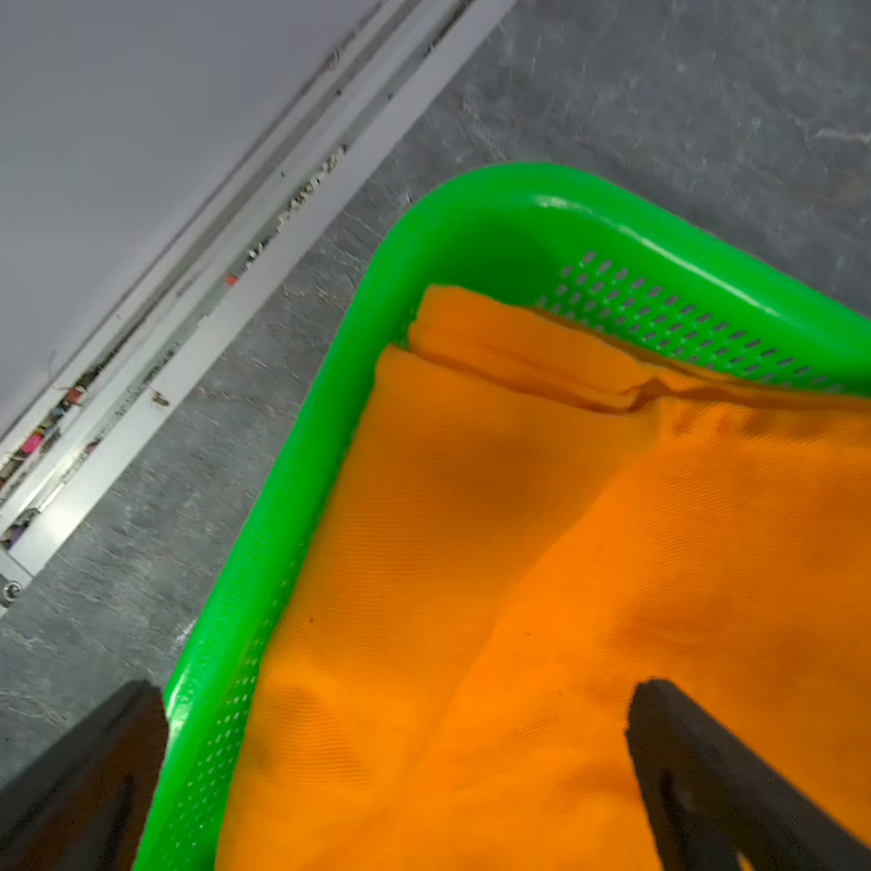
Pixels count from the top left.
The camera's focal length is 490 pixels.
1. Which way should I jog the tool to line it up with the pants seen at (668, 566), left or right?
right
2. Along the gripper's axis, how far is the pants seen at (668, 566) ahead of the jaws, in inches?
3.5
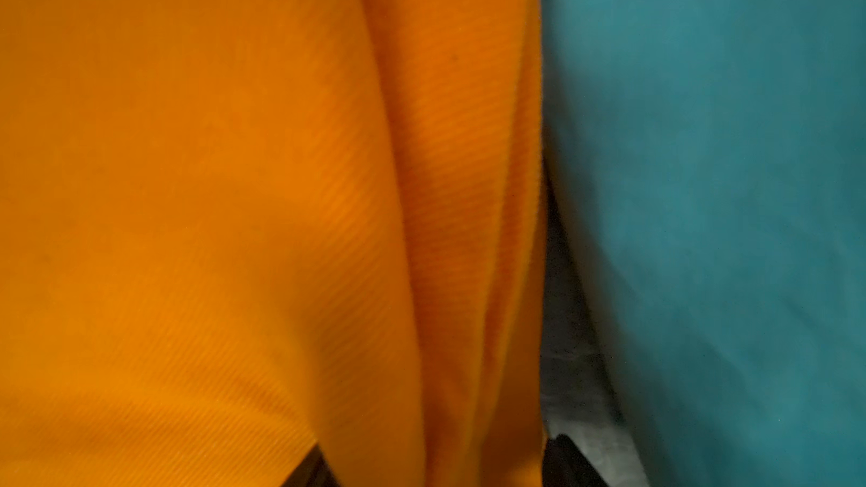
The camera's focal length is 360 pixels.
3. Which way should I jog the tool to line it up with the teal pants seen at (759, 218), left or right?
right
